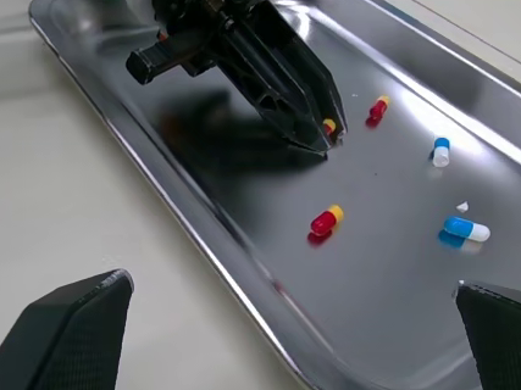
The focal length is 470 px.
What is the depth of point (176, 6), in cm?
21.3
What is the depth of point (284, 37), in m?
0.232
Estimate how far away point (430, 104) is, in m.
0.278
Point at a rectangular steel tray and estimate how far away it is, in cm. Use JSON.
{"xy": [354, 308], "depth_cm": 17.9}
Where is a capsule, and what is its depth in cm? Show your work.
Position in the image: (455, 224)
Edge pixels: (444, 222), (488, 236)
Apparent size = √((488 - 444)² + (236 - 222)²) = 46 px
Physical size ≈ 2.1 cm
Depth = focal length × physical size / apparent size = 470 × 2.1 / 46 = 21.5 cm
